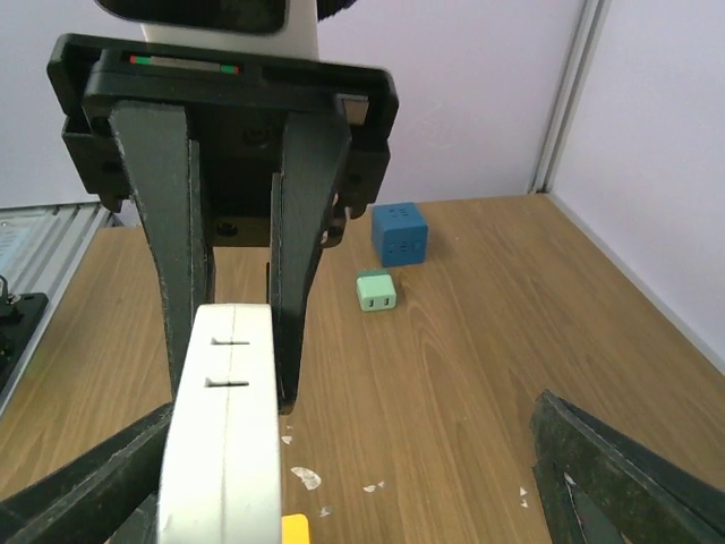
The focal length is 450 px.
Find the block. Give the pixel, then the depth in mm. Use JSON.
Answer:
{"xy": [221, 455], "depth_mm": 65}

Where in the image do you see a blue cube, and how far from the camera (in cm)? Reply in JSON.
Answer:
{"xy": [399, 235], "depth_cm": 55.2}

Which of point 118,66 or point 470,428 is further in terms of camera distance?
point 470,428

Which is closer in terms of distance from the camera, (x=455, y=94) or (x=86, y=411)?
(x=86, y=411)

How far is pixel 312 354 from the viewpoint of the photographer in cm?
46.3

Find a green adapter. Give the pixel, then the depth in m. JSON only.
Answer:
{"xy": [376, 290], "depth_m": 0.507}

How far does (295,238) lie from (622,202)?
62.5 centimetres

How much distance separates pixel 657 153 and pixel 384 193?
0.389 meters

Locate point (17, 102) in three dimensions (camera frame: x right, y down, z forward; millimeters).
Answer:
(-456, -225, 578)

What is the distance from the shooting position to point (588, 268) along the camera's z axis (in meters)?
0.585

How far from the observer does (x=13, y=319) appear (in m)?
0.482

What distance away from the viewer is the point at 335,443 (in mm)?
386

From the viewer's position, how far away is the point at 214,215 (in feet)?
0.518

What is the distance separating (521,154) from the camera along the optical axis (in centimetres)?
75.1

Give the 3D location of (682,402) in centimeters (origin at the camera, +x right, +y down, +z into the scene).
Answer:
(30.8, 12.5, 42.4)

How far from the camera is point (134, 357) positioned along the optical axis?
45.5 cm

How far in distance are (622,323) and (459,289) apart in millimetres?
188

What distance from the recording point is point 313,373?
44.5cm

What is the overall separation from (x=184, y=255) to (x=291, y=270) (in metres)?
0.026
